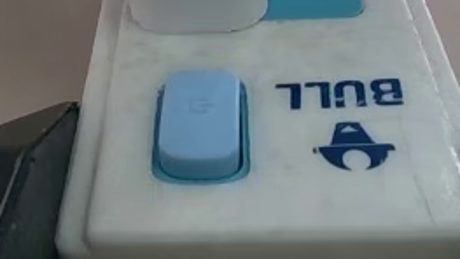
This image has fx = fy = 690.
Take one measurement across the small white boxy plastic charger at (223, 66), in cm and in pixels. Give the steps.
Actual span ~ 5.6 cm
Edges: (92, 57), (455, 84)
Apparent span = sqrt((455 - 92)**2 + (84 - 57)**2) = 364 px
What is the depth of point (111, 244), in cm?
8.4
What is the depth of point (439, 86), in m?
0.10
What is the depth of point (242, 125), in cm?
9.7
